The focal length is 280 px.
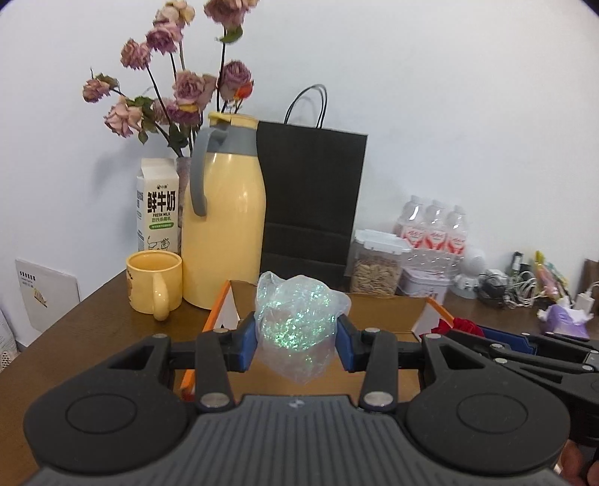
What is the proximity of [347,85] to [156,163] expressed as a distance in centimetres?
45.8

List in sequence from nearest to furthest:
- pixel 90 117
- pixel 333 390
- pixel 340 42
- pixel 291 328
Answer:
1. pixel 291 328
2. pixel 333 390
3. pixel 340 42
4. pixel 90 117

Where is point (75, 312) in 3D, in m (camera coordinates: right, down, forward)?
(-0.360, 0.101, 0.338)

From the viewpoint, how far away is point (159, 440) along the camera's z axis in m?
0.04

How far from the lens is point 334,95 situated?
0.58m

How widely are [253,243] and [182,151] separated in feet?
0.90

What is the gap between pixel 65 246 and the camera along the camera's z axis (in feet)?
2.26

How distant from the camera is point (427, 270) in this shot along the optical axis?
612mm

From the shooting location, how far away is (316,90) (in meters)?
0.57

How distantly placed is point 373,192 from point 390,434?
640mm

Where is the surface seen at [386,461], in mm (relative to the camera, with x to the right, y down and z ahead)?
(17, 40, 40)

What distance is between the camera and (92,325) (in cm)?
32.3

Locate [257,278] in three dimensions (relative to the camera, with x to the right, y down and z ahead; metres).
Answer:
(-0.071, 0.050, 0.488)

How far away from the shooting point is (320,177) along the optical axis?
52.7cm

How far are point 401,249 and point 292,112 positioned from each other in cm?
38.6

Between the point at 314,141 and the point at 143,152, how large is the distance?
447mm

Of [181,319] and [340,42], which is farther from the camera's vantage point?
[340,42]

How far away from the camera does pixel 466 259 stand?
630mm

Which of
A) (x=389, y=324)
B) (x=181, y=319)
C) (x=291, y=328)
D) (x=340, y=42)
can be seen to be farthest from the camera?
(x=340, y=42)

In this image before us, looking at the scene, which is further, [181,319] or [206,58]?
[206,58]

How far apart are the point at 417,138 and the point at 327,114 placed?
0.23 m

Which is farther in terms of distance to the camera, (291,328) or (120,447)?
(291,328)

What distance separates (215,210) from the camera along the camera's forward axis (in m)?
0.40
